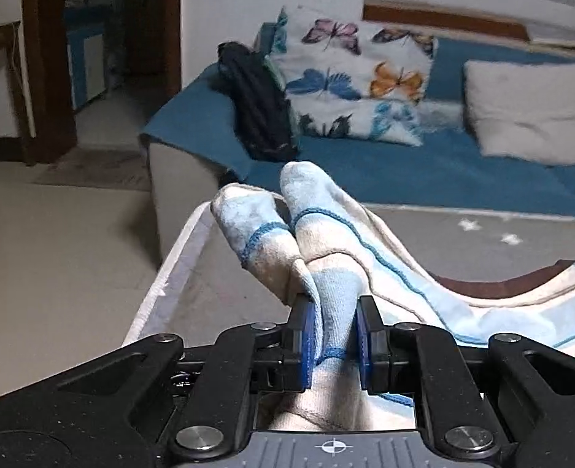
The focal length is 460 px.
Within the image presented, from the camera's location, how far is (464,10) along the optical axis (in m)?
2.033

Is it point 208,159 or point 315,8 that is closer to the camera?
point 208,159

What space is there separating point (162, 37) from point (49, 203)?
2.048 m

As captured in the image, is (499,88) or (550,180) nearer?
(550,180)

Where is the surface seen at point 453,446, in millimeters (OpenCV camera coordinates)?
(24, 33, 61)

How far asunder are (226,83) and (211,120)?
0.169m

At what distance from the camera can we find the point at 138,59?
136.24 inches

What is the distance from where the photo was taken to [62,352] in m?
1.160

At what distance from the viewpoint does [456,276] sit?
42.6cm

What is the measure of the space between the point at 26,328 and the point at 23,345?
7.3cm

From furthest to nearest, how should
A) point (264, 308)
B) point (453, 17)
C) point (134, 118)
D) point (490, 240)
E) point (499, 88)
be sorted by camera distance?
1. point (134, 118)
2. point (453, 17)
3. point (499, 88)
4. point (490, 240)
5. point (264, 308)

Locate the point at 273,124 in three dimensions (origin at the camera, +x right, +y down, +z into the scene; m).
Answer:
(-0.042, -0.319, 1.329)

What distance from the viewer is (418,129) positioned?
1618 mm

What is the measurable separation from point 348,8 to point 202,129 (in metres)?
0.971

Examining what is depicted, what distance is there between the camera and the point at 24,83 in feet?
6.566

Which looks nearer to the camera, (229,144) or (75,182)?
(229,144)

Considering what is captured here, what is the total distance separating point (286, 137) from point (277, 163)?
0.276ft

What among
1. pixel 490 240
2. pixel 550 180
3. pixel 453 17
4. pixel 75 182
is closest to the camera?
pixel 490 240

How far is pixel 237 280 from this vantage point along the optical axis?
1.359 feet

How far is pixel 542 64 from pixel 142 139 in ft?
5.185

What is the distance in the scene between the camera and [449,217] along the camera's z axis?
1.701ft

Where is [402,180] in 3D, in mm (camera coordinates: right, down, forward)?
(348, -162, 1362)

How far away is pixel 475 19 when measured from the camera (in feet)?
5.844
